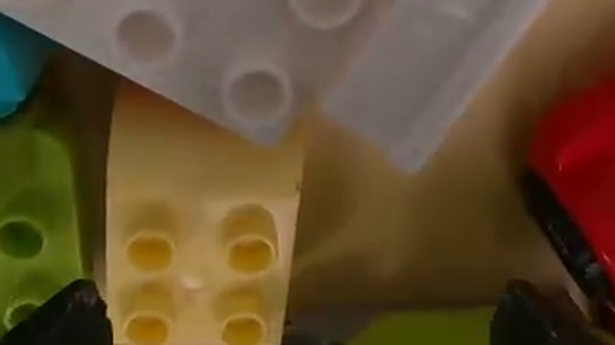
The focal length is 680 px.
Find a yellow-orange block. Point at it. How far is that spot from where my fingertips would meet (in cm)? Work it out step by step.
Where the fingertips would meet: pixel (298, 319), depth: about 9.5 cm
Yellow-orange block: pixel (201, 201), depth: about 11.5 cm
Forward = object depth - fingertip depth = 11.5 - 9.5 = 2.0 cm
Right of the fingertips: about -1.6 cm
Down from the fingertips: about -1.3 cm
Total distance = sqrt(forward^2 + right^2 + down^2) = sqrt(2.0^2 + (-1.6)^2 + (-1.3)^2) = 2.9 cm
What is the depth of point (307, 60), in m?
0.09
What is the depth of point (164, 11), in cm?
8.7
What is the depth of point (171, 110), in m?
0.12
